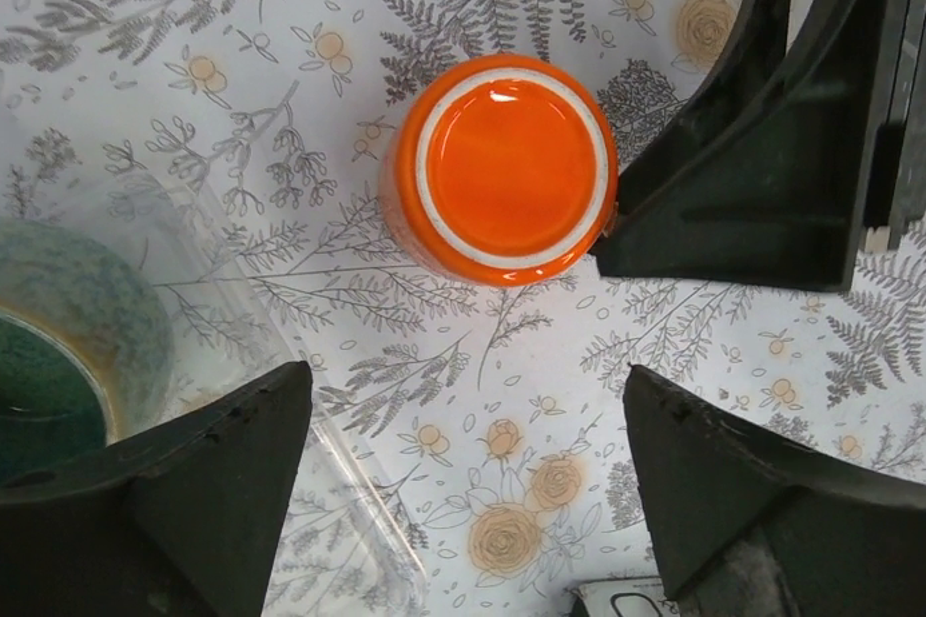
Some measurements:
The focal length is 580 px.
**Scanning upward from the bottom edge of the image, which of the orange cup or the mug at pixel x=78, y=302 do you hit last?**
the orange cup

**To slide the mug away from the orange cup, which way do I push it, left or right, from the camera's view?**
left

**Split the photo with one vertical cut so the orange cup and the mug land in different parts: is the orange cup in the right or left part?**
right

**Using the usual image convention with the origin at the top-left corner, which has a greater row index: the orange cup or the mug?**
the mug

